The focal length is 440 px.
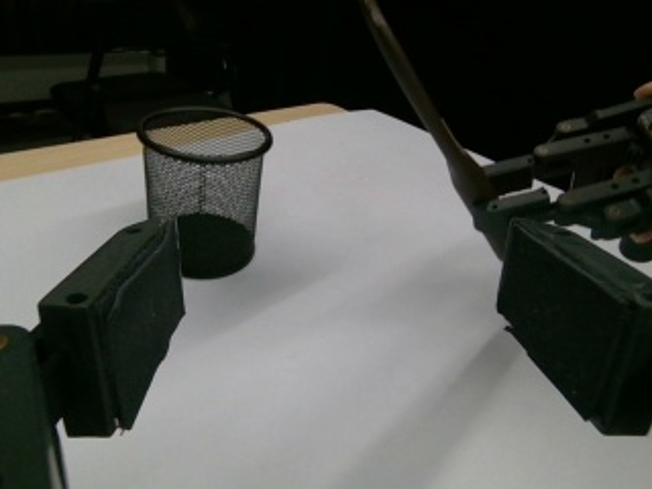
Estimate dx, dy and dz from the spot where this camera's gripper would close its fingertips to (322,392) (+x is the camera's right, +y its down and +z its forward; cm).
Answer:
(-0.8, 8.6, 15.1)

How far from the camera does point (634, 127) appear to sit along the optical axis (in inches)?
10.15

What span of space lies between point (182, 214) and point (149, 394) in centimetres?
11.5

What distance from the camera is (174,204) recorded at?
29.0 cm

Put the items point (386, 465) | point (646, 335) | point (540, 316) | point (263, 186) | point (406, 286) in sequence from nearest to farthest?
point (646, 335) → point (540, 316) → point (386, 465) → point (406, 286) → point (263, 186)

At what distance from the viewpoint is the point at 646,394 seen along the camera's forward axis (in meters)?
0.076

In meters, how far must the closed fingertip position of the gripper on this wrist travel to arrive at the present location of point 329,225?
0.305

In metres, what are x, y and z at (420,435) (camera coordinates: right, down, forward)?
(0.054, 0.108, 0.252)

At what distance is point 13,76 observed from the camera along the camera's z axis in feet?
4.565

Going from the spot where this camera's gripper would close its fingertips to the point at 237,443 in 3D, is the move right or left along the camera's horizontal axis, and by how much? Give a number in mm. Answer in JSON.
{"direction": "left", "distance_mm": 52}

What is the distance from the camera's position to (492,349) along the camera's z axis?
32.0 centimetres

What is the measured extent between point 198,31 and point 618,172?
1.052m

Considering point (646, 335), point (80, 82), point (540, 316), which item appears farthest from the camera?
point (80, 82)

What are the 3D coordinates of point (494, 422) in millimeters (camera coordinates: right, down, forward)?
(101, 107, 268)

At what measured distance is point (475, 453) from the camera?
0.249 m

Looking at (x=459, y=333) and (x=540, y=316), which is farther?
(x=459, y=333)

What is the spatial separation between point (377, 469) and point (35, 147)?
189.4 cm

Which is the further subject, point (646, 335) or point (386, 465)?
point (386, 465)

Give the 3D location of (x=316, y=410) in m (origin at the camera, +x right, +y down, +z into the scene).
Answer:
(-0.005, 0.095, 0.252)

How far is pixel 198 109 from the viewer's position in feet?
1.076

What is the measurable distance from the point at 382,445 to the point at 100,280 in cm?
20.9

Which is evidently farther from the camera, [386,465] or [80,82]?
[80,82]

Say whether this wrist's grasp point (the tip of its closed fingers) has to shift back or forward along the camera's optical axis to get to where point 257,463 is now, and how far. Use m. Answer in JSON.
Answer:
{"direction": "forward", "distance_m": 0.109}

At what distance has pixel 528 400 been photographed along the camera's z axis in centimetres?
28.7

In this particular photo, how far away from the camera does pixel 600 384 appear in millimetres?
78

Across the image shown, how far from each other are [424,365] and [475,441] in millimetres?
55

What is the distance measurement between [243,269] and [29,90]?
1.537m
